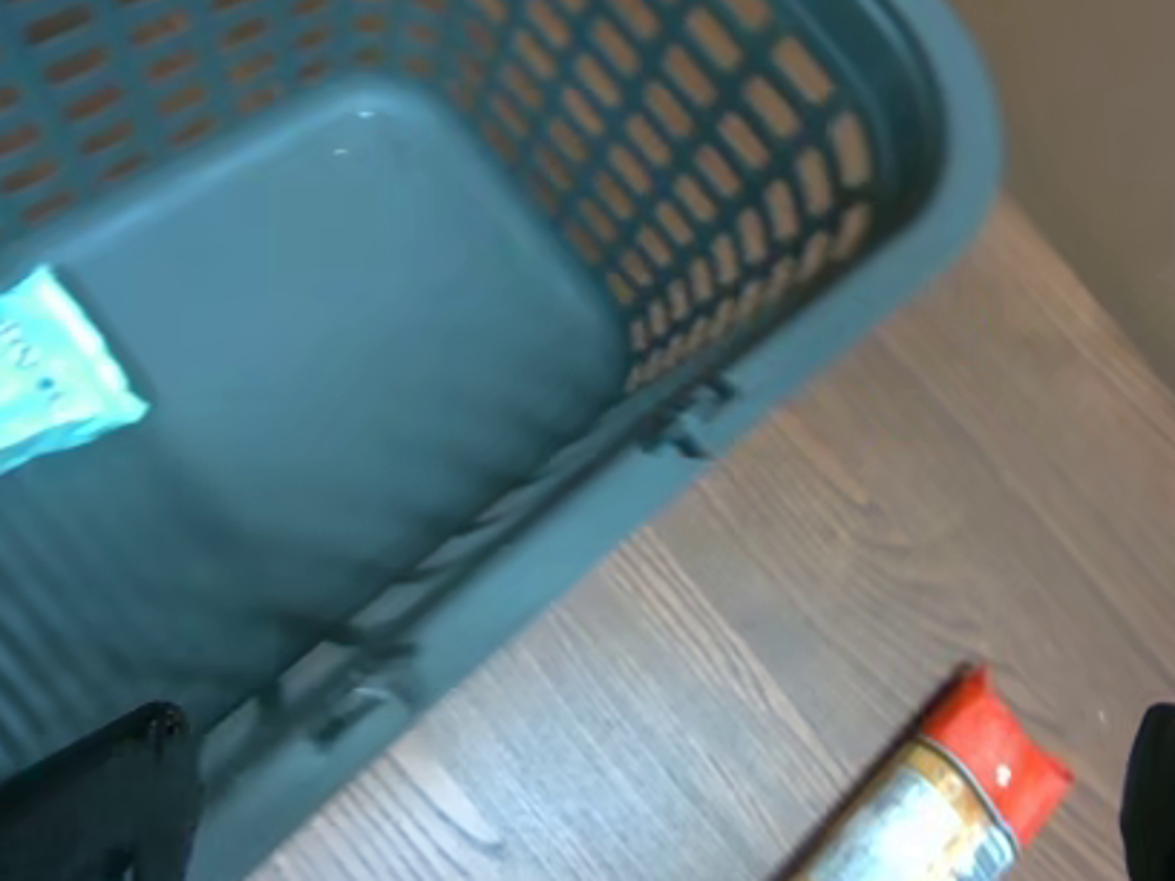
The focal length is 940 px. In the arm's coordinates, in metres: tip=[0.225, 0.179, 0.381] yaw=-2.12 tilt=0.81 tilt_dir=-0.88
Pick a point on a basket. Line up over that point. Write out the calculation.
Basket: at (387, 338)
Where the gripper would land: (372, 722)
Gap right in the picture ≈ -0.013 m
Gap up in the picture ≈ 0.186 m
Picture right, in the arm's axes = (cos(yaw), sin(yaw)) = (cos(-2.12), sin(-2.12)) = (-0.522, -0.853)
Picture up, in the arm's axes = (-sin(yaw), cos(yaw)) = (0.853, -0.522)
Move = gap right × picture right + gap up × picture up = -0.013 × (-0.522, -0.853) + 0.186 × (0.853, -0.522) = (0.165, -0.086) m
New position = tip + move = (0.225, 0.179) + (0.165, -0.086) = (0.390, 0.093) m
Length of the move = √(0.165² + (-0.086)²) = 0.186 m
Lined up already (within 0.02 m)? 0.186 ≥ 0.02, so no
